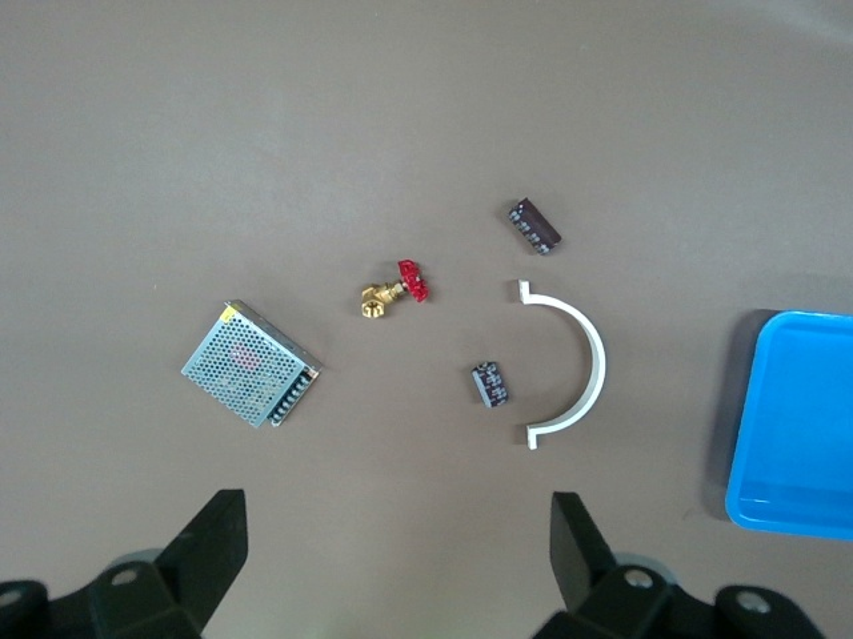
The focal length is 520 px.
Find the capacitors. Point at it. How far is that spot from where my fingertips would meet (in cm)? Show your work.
Where the fingertips would meet: pixel (398, 520), depth ≈ 16.4 cm
Capacitors: pixel (491, 385), depth ≈ 59.2 cm
Ahead = object depth - fingertip depth = 59.2 - 16.4 = 42.8 cm
Right of the fingertips ≈ 7.9 cm
Down from the fingertips ≈ 0.7 cm
Straight-line distance = sqrt(ahead^2 + right^2 + down^2) = sqrt(42.8^2 + 7.9^2 + 0.7^2) = 43.5 cm
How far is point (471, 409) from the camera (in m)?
0.62
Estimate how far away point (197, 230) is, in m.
0.60
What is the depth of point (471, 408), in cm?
62.3
